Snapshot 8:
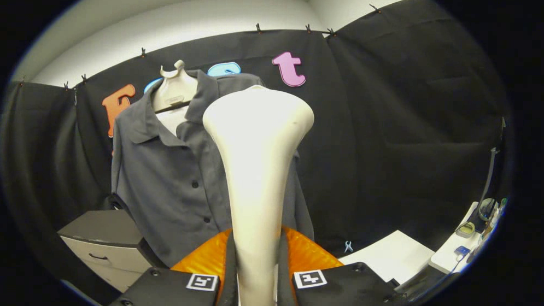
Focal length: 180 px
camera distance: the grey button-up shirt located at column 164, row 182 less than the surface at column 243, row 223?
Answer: Nope
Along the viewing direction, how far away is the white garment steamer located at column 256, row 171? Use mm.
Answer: 120 millimeters
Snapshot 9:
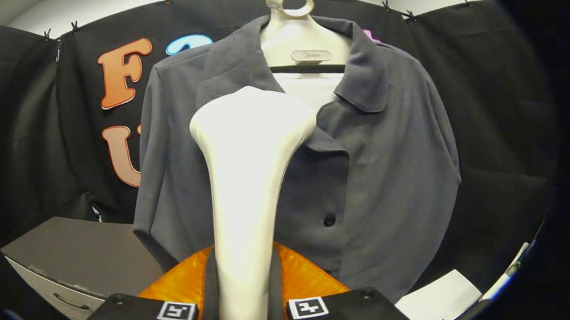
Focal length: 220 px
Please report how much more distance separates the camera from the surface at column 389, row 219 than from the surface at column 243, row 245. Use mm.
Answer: 164 millimeters
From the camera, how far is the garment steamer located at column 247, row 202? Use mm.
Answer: 119 millimeters
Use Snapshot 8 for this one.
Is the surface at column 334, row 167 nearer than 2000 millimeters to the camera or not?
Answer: Yep
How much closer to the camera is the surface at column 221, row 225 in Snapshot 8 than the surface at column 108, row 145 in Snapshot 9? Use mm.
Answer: 435 millimeters
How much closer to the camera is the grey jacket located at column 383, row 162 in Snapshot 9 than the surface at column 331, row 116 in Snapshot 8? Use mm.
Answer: 853 millimeters
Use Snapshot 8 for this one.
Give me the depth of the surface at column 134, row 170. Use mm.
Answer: 335 millimeters
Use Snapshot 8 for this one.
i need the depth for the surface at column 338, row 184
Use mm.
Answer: 1164 millimeters
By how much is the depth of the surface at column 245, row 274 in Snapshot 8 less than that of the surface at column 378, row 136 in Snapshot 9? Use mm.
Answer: 163 millimeters
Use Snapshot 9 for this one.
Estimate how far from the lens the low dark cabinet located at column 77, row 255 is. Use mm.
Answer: 271 millimeters
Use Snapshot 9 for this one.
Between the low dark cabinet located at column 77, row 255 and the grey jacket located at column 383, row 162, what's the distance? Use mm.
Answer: 635 millimeters
